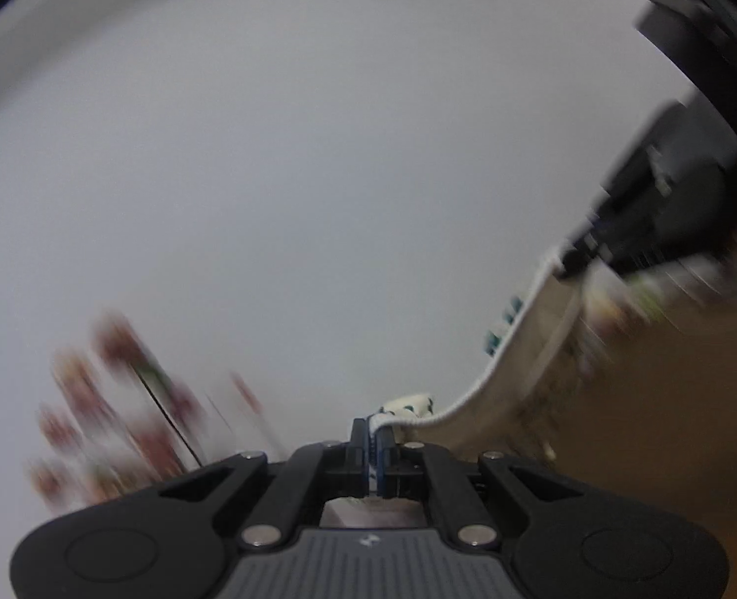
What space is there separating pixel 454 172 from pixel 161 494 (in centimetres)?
83.2

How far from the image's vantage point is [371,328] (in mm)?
719

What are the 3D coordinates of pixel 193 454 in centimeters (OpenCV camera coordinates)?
(-34.3, 29.2, 61.1)

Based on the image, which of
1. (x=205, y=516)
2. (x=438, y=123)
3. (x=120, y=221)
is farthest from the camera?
(x=438, y=123)

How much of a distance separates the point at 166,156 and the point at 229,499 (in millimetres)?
839

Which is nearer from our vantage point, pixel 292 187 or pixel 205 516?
pixel 205 516

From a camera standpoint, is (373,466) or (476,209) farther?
(476,209)

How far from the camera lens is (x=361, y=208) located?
0.748 m

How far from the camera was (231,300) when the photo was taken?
2.238 feet

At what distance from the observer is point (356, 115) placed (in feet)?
2.529

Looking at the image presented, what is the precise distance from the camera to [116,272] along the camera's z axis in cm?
64.4

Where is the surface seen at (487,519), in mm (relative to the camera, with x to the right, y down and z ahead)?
(24, 43, 61)

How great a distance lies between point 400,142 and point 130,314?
27.05 inches

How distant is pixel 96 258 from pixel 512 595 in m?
0.870

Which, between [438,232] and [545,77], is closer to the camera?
[438,232]

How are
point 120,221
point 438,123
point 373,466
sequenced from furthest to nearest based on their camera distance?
1. point 438,123
2. point 120,221
3. point 373,466

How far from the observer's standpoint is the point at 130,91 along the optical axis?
0.694 meters

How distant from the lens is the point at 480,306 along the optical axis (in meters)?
0.762

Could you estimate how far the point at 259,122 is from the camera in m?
0.736

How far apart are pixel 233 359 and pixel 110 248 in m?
0.379

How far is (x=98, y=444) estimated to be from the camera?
42.6cm

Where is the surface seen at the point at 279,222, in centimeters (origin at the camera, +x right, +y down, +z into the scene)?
(-17.9, -15.7, 71.7)

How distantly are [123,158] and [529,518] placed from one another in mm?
940
